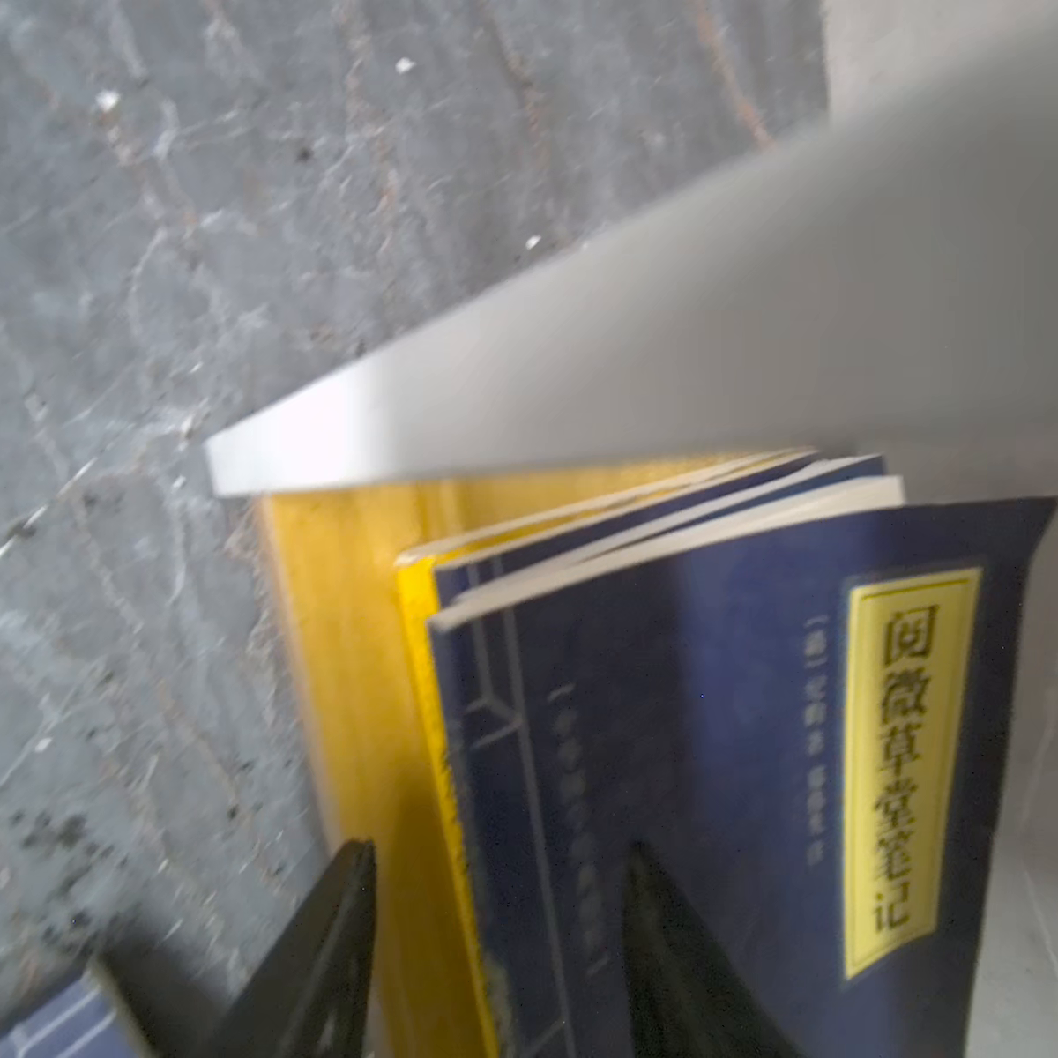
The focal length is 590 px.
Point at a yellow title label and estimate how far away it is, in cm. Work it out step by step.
Pixel: (909, 619)
Opposite edges: (867, 967), (916, 576)
Apparent size = √((916 − 867)² + (967 − 576)²) = 394 px
Physical size ≈ 9.2 cm
Depth = focal length × physical size ÷ apparent size = 590 × 9.2 ÷ 394 = 13.8 cm
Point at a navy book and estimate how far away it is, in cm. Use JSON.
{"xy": [739, 692], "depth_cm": 11.6}
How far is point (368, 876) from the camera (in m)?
0.09
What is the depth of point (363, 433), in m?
0.06
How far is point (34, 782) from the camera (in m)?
0.12
